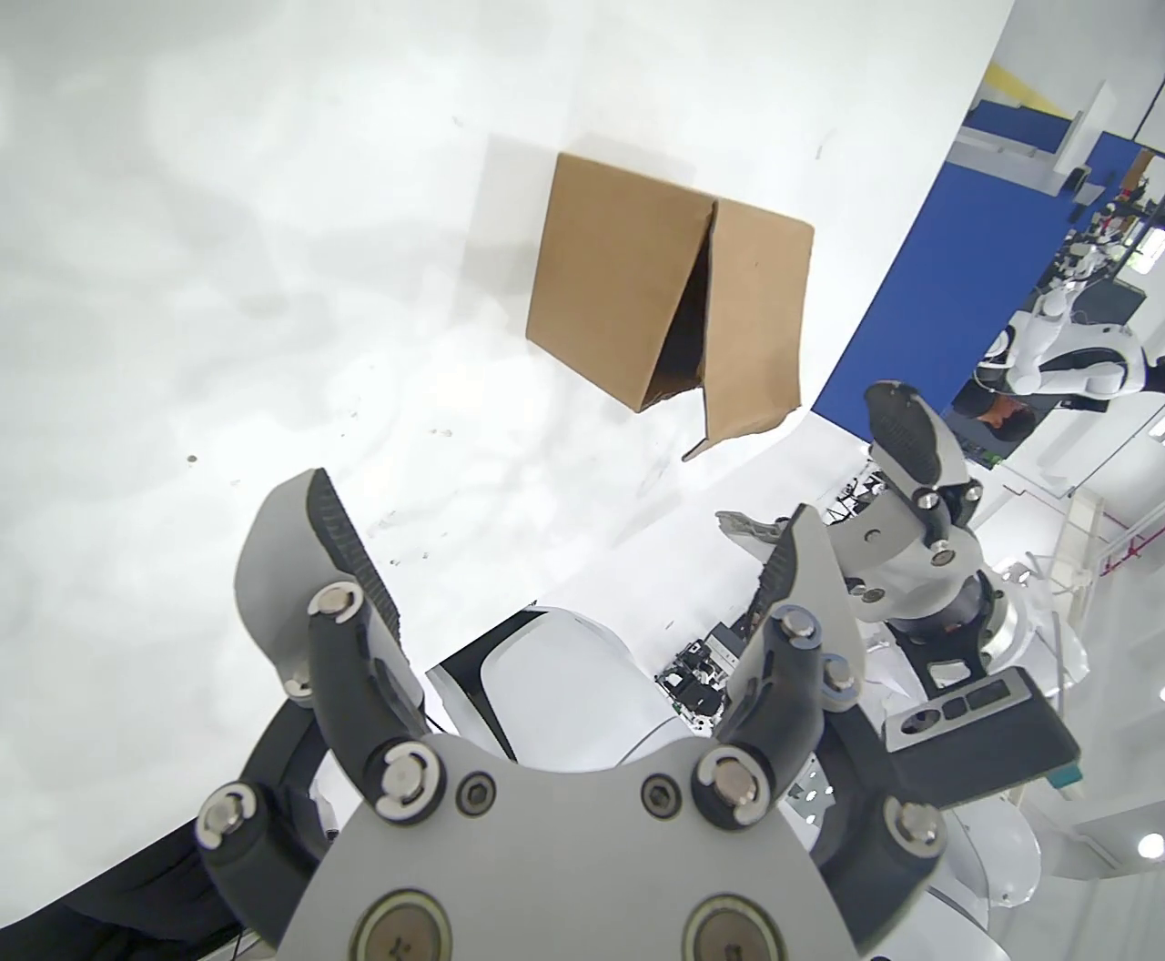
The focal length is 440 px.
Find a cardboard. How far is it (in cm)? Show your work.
Location: (661, 288)
Opposite edges: (641, 409), (703, 194)
Apparent size = √((703 − 641)² + (409 − 194)²) = 224 px
Real size ≈ 8.1 cm
Distance from the camera = focal length × real size / apparent size = 440 × 8.1 / 224 = 15.9 cm
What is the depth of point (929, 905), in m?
0.348
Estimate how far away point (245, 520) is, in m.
0.183
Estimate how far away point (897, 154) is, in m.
0.355
